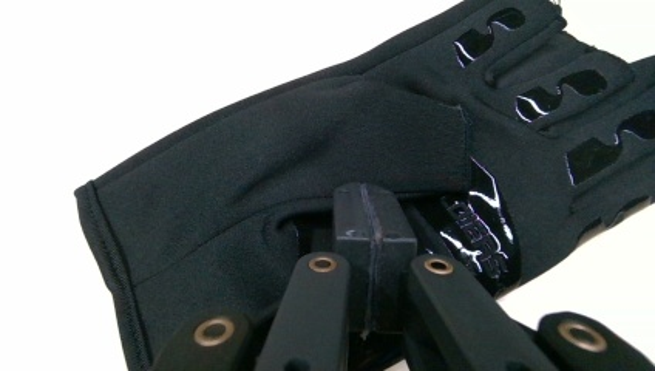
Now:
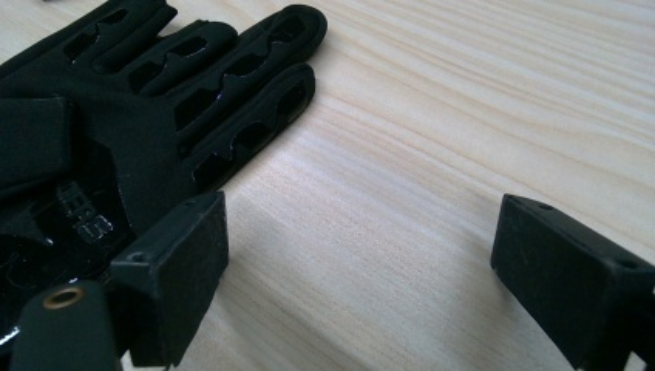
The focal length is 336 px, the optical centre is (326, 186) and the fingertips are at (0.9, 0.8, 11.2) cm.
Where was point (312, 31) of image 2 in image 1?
out of view
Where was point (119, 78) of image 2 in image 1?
[507, 97]
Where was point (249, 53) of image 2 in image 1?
[651, 108]
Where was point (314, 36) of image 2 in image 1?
out of view
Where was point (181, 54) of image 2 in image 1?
[578, 90]
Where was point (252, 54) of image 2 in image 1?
[653, 112]
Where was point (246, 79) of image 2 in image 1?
[649, 145]
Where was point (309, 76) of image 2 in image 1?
out of view
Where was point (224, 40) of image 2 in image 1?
[622, 85]
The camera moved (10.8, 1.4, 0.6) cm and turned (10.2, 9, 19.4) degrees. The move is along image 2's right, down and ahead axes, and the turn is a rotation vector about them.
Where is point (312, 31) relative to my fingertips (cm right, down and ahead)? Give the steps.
Same point in image 1: out of view, so can't triangulate
Depth by eye: about 13.6 cm
Right of the camera = (x - centre x) * depth / focal length = (312 - 326) * 13.6 / 336 = -0.6 cm
Down from the camera = (y - centre y) * depth / focal length = (31 - 186) * 13.6 / 336 = -6.3 cm
Offset = (right, down, depth) - fingertips = (-0.6, -6.3, 13.6) - (0.9, 0.8, 11.2) = (-1.5, -7.1, 2.4) cm
If I closed now, would that point be between the fingertips? no
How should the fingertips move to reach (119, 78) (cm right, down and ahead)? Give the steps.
Same point in image 1: (507, 97)
Lens distortion: small
Without the rotation = (507, 97) rotated by (-10.2, -9, -19.4) degrees = (413, 120)
Shift in x = 413 - 119 = 294 px
Pixels from centre = 413 - 326 = 87 px
Depth = (focal length * move right - pixels from centre * move ahead) / shift = (336 * 10.8 - 87 * 0.6) / 294 = (3628.8 - 52.2) / 294 = 3576.6 / 294 = 12.2 cm
Right of the camera = (x - centre x) * depth / focal length = (119 - 326) * 12.2 / 336 = -7.5 cm
Down from the camera = (y - centre y) * depth / focal length = (78 - 186) * 12.2 / 336 = -3.9 cm
Offset = (right, down, depth) - fingertips = (-7.5, -3.9, 12.2) - (0.9, 0.8, 11.2) = (-8.4, -4.7, 1.0) cm
If I closed now, would that point be between the fingertips? no
